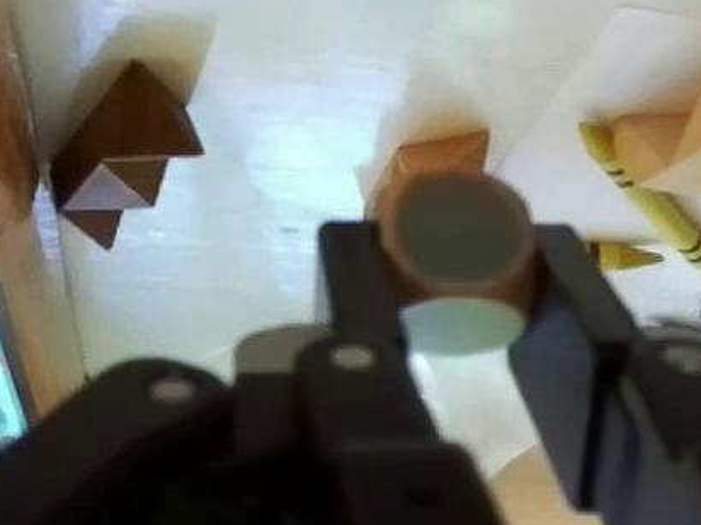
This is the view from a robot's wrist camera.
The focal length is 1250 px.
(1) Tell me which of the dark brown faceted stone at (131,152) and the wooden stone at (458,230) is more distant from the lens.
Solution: dark brown faceted stone
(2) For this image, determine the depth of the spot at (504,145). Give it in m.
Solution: 0.328
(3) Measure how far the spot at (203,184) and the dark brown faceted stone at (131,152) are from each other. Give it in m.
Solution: 0.057
